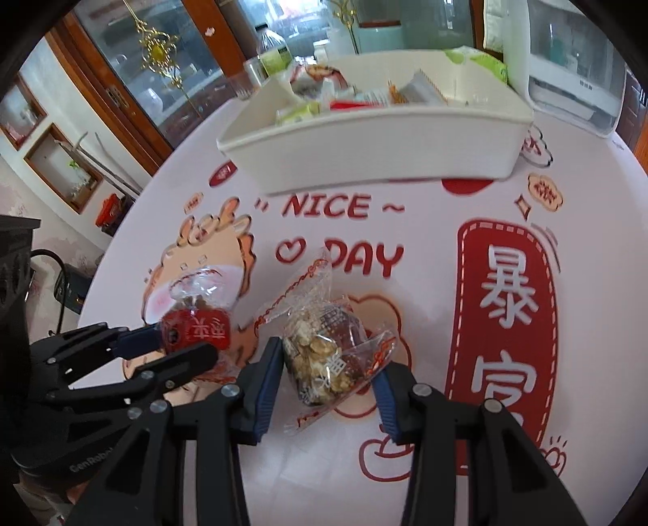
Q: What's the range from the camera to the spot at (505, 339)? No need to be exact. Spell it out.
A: fourteen centimetres
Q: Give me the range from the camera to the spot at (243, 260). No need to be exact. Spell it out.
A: twenty-four centimetres
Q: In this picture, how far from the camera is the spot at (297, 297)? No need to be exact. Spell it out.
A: thirteen centimetres
